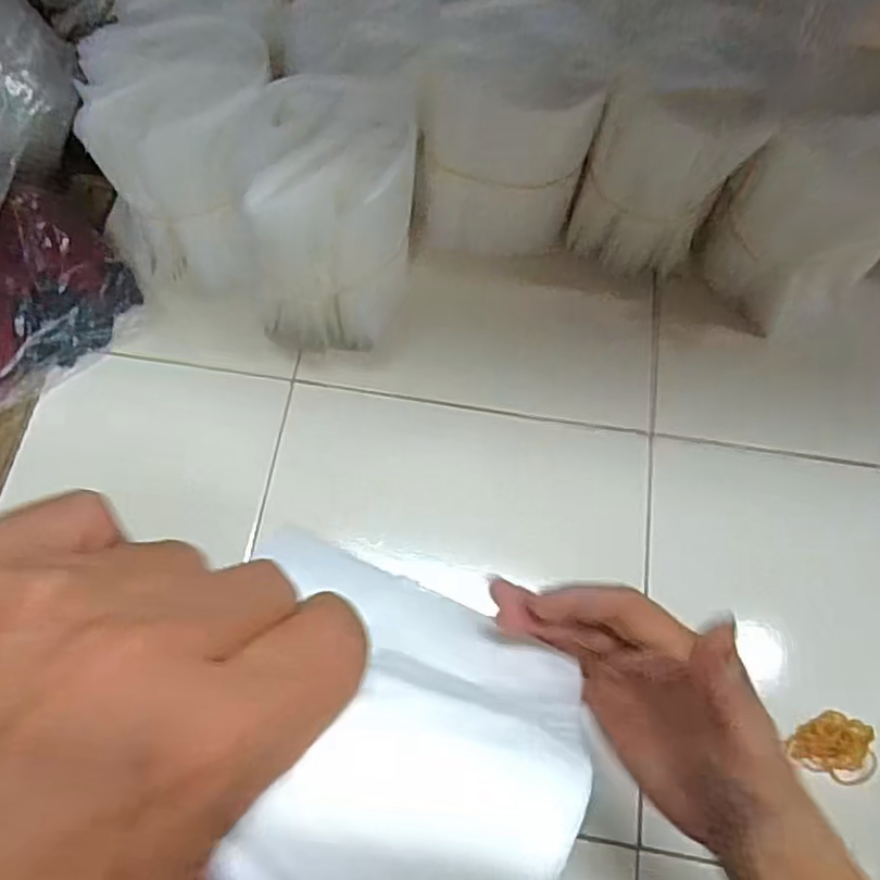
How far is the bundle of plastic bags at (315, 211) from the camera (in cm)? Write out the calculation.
Edge pixels: (329, 74), (318, 348)
True size ≈ 21.3 cm
Size in the image = sqrt((329 - 318)^2 + (348 - 74)^2) = 274 px
Focal length ≈ 710 px
Depth = focal length * true size / size in the image = 710 * 21.3 / 274 = 55.2 cm
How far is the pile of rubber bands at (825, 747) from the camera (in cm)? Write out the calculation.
Edge pixels: (784, 743), (875, 743)
True size ≈ 6.1 cm
Size in the image = 875 - 784 = 91 px
Depth = focal length * true size / size in the image = 710 * 6.1 / 91 = 47.6 cm
